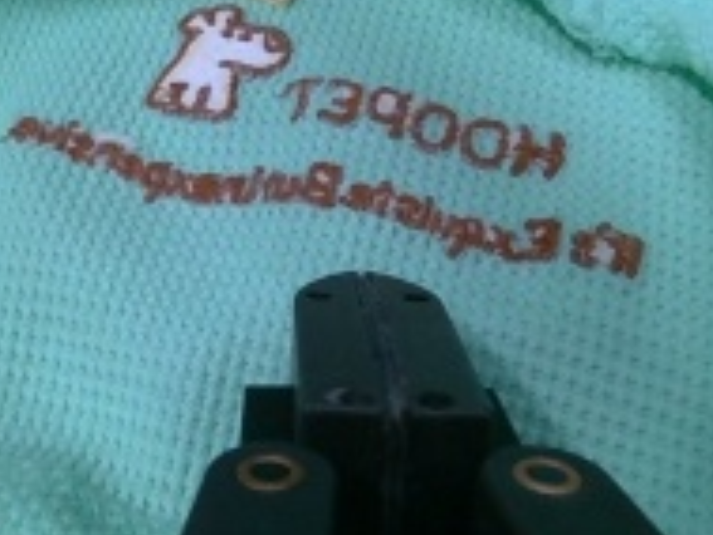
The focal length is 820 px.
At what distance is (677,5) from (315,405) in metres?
0.101

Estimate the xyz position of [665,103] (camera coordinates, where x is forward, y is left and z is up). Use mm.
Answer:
(133, -48, 25)

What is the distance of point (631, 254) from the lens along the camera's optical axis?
0.397 feet

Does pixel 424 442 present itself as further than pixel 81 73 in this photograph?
No

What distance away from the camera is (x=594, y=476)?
0.068 meters

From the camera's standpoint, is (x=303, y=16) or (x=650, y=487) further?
(x=303, y=16)

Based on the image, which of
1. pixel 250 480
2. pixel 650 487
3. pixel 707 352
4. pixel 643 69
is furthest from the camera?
pixel 643 69

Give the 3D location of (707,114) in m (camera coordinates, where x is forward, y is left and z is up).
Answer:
(0.131, -0.053, 0.023)

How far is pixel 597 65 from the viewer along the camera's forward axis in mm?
137

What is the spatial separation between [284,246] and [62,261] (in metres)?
0.035

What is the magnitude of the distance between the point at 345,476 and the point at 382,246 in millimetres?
42

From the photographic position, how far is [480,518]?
6.8 centimetres

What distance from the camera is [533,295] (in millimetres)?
116

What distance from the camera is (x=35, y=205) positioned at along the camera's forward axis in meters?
0.123

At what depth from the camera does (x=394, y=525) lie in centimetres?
7.2

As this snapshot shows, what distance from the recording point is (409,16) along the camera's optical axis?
142mm

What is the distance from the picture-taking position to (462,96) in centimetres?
13.4

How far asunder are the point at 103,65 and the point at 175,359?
0.216 ft

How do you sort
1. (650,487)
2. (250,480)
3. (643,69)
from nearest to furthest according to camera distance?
(250,480) → (650,487) → (643,69)

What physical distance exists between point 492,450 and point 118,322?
5.5 cm

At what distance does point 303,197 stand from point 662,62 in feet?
0.202

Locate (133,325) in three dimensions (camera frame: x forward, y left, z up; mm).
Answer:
(102, 28, -7)

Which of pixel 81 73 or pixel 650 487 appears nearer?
pixel 650 487
